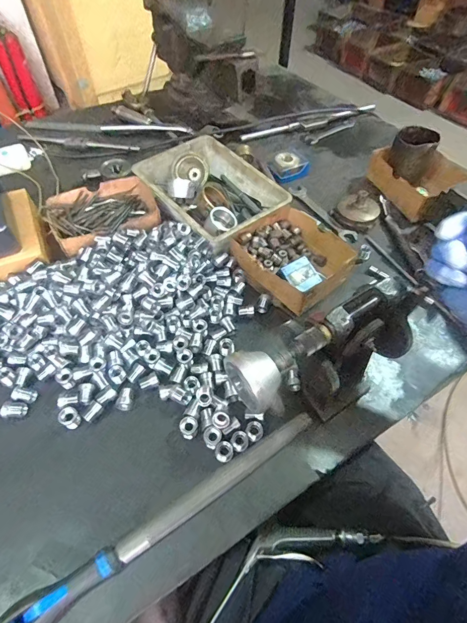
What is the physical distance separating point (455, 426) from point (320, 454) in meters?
0.883

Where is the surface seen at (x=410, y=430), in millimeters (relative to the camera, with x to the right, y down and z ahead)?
(511, 342, 1020)

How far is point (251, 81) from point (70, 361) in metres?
0.744

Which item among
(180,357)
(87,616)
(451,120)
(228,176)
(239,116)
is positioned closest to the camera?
(87,616)

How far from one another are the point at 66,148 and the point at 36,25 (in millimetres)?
1586

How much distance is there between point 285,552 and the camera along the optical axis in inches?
18.17

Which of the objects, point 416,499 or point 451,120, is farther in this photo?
point 451,120

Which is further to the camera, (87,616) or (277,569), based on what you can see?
(277,569)

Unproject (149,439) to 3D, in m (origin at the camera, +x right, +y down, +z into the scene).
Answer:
(-0.102, 0.154, 0.425)

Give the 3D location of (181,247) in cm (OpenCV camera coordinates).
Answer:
(-8.2, -10.0, 55.7)

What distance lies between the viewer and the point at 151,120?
0.827 meters

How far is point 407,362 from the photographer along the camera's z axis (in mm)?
495

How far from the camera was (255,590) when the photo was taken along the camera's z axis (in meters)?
0.436

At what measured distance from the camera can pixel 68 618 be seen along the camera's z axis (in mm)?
322

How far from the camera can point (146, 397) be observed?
0.445 metres

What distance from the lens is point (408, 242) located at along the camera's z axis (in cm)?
63.2

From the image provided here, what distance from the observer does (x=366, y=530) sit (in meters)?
0.467

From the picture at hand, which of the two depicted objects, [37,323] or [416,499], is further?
[416,499]

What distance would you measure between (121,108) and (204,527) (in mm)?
886

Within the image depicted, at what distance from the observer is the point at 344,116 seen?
86.9 cm

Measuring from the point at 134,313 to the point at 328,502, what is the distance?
0.379m

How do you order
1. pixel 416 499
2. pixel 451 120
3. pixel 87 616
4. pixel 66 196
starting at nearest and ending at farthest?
pixel 87 616 → pixel 416 499 → pixel 66 196 → pixel 451 120

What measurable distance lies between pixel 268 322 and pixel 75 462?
0.306 m
